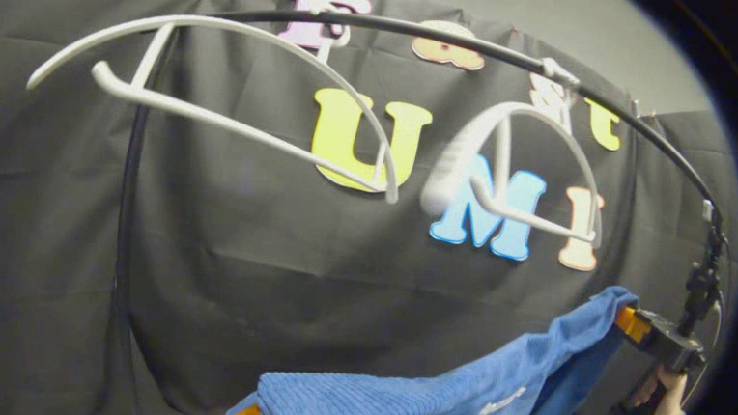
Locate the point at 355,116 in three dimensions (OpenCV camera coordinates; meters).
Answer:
(-0.024, -0.288, 0.829)

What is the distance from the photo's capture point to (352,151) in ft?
2.717

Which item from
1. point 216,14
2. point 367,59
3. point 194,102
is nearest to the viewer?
point 216,14

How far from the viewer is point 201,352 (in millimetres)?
686

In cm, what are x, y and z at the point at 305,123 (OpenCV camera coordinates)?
(-16.3, -26.9, 81.7)

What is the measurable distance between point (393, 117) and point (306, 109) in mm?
243

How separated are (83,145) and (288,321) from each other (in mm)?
759

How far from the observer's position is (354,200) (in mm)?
814

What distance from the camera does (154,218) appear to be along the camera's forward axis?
2.225 ft

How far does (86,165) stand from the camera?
522 millimetres

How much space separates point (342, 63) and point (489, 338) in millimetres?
1053

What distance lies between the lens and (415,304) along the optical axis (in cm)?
82.5

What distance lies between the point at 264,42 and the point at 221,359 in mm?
1092

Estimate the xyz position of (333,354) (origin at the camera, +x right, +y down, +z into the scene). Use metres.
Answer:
(-0.076, 0.445, 0.737)

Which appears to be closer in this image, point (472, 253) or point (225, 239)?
point (225, 239)

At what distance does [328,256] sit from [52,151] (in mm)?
772

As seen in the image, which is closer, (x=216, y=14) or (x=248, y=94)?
(x=216, y=14)

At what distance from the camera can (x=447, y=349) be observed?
0.832 metres

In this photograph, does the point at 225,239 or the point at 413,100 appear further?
the point at 413,100

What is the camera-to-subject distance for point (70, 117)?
0.448m

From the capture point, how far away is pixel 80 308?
0.500 m

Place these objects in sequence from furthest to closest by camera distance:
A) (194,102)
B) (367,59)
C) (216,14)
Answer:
1. (367,59)
2. (194,102)
3. (216,14)

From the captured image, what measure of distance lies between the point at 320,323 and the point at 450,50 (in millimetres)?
1032
